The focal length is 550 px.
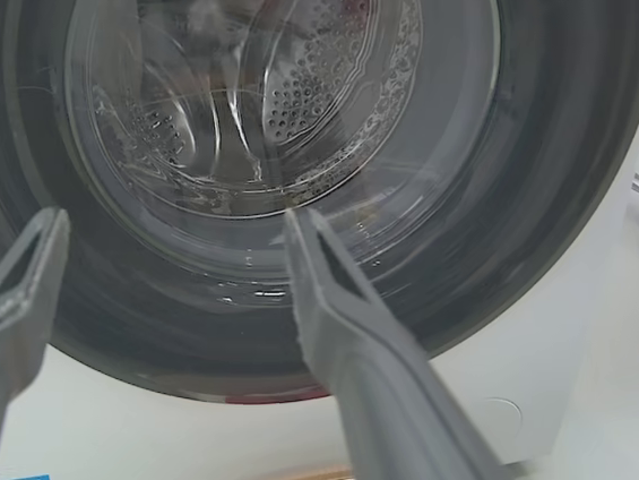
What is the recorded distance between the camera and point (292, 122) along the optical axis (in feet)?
1.432

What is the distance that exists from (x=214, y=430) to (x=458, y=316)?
232mm

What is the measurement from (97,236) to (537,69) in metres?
0.333

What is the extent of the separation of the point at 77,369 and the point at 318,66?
0.309m

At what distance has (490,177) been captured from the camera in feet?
1.514

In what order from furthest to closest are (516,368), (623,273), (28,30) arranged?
1. (623,273)
2. (516,368)
3. (28,30)

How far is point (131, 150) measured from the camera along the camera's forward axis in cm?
38.7

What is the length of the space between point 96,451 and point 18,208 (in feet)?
0.832

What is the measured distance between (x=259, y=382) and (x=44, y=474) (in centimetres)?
22.6

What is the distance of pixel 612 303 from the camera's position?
3.523ft

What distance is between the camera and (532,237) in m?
0.479

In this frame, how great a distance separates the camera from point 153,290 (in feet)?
1.345

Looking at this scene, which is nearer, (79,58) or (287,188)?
(79,58)

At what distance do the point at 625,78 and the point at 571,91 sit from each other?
3.5 cm

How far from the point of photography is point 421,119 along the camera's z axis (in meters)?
0.457

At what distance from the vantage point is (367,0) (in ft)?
1.300

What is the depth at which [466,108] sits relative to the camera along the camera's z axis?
448 mm

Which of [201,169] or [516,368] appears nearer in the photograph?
[201,169]

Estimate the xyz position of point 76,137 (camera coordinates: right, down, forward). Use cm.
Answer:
(-16.5, -7.1, 35.1)

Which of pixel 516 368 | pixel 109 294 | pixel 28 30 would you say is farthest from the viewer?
pixel 516 368

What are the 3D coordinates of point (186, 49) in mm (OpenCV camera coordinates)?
(-92, -136, 375)

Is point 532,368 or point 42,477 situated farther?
point 532,368

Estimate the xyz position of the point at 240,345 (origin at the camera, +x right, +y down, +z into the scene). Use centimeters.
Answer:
(-6.2, 8.4, 43.9)
